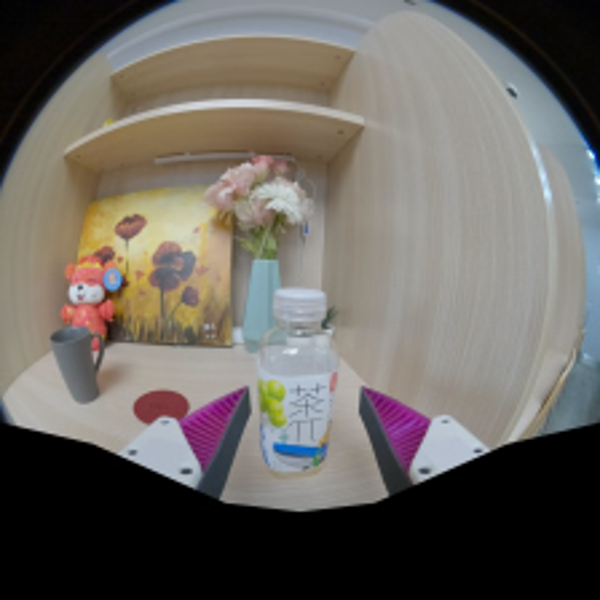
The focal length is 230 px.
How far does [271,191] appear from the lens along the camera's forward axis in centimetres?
41.5

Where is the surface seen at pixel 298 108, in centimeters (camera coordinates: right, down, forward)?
(-0.4, -36.0, 33.1)

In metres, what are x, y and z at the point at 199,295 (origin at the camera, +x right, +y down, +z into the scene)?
(-0.231, -0.007, 0.501)

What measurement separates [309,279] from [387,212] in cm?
35.0

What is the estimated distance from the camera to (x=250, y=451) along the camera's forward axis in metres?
0.214

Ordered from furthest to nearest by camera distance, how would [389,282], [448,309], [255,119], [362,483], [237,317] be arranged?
[237,317]
[255,119]
[389,282]
[448,309]
[362,483]

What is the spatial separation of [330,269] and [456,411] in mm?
458

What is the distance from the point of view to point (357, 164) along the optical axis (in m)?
0.412

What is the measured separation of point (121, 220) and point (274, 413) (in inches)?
24.44

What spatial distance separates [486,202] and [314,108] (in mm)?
364

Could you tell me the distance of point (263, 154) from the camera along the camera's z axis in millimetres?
545

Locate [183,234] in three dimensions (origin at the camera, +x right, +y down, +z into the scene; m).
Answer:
(-0.281, -0.155, 0.498)

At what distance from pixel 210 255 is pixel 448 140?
511 mm

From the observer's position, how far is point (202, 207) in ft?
1.671

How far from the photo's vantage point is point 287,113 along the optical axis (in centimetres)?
34.4

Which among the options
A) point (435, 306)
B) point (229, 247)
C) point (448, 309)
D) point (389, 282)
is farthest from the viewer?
point (229, 247)

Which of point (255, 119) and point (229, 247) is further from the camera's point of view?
point (229, 247)

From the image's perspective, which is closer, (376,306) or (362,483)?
(362,483)

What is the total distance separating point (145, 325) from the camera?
468mm

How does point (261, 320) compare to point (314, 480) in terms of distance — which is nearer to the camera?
point (314, 480)

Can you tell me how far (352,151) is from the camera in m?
0.432

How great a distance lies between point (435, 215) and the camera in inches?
8.90

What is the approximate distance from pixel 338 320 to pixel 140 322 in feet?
1.563
